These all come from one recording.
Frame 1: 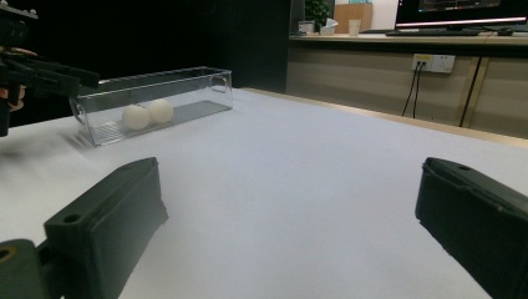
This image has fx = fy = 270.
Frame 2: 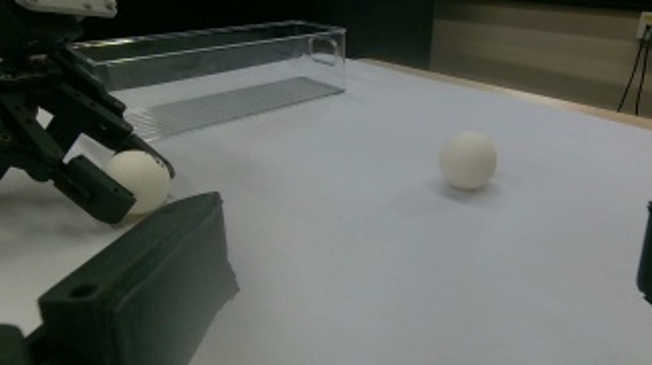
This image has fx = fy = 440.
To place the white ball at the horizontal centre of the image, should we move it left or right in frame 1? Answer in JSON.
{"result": "right"}
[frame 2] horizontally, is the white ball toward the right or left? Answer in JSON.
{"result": "right"}
